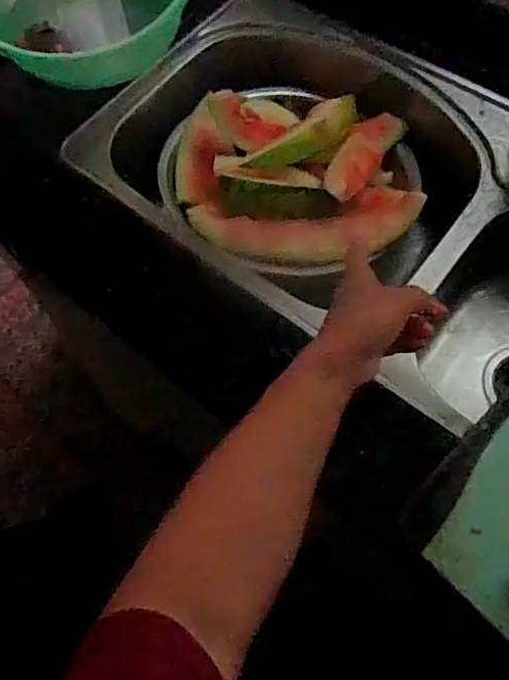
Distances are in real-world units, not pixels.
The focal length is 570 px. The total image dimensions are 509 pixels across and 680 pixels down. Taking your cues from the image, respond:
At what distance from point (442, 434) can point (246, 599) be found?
28.6 centimetres

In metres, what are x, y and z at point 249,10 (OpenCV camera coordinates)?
(-0.007, -0.495, 0.815)

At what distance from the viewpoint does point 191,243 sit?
674 millimetres

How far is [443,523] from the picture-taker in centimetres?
50.1

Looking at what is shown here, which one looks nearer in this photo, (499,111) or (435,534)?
(435,534)

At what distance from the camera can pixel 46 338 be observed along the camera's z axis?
1.490 meters

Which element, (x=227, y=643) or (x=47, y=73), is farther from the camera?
(x=47, y=73)

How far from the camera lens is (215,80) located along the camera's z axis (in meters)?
0.833

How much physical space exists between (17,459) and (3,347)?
0.301 metres

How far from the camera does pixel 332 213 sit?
0.737 metres

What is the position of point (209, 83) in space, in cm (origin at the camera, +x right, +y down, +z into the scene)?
(-6.8, -39.1, 83.5)

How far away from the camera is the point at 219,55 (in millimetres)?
816

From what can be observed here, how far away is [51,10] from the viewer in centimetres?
79.1

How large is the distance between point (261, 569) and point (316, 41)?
0.749 meters

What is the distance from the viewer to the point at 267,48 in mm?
797

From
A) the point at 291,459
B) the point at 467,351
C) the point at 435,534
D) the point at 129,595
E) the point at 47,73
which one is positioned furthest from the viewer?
the point at 467,351

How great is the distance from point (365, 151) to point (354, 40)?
0.182 metres

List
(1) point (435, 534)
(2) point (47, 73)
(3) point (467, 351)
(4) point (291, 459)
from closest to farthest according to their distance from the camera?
1. (4) point (291, 459)
2. (1) point (435, 534)
3. (2) point (47, 73)
4. (3) point (467, 351)

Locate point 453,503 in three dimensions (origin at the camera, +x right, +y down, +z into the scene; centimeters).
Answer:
(17.4, 14.1, 50.6)

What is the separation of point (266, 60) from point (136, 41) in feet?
0.681

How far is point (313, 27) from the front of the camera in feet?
2.670

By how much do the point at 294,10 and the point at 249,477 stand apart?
74.9 centimetres

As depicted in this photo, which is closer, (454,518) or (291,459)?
(291,459)
